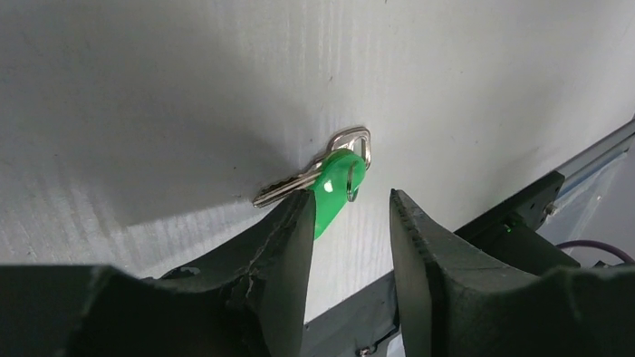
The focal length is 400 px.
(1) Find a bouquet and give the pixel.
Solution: Can't see any bouquet
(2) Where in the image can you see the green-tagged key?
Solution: 336,181
